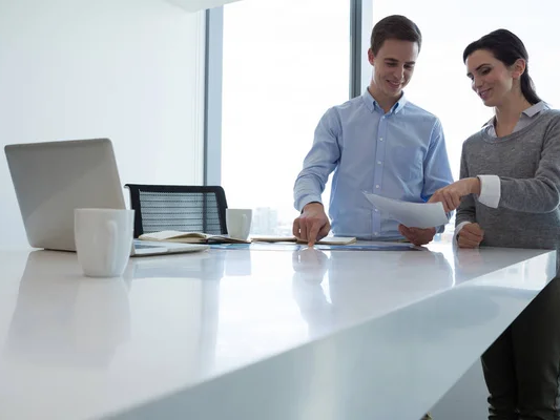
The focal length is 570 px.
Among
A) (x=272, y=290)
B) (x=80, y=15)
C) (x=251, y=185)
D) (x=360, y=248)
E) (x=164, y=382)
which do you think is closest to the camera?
(x=164, y=382)

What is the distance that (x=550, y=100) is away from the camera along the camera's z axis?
123 inches

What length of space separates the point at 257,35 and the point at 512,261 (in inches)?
147

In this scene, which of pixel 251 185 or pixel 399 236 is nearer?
pixel 399 236

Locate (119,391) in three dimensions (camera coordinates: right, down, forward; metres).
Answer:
(-0.07, 0.08, 0.26)

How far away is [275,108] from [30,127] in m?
1.78

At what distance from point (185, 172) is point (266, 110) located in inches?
30.9

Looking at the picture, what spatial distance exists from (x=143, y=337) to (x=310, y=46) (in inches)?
158

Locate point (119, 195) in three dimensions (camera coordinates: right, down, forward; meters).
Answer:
(-0.30, -0.03, 1.07)

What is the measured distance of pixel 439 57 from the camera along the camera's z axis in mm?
3483

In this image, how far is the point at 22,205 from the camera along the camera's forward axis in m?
1.31

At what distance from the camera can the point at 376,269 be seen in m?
0.92

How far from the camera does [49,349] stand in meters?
0.34

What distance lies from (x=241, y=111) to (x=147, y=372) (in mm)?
4394

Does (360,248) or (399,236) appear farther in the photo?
(399,236)

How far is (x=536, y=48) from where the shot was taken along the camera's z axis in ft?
10.4

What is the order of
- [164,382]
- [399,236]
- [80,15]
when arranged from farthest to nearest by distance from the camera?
[80,15], [399,236], [164,382]

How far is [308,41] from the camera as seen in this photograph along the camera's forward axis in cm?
418

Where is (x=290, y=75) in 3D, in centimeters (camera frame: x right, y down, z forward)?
(8, -101, 428)

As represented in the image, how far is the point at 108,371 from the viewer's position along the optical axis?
296 mm

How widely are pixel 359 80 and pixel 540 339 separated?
251cm

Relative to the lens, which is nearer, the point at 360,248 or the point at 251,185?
the point at 360,248

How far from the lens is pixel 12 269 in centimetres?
91
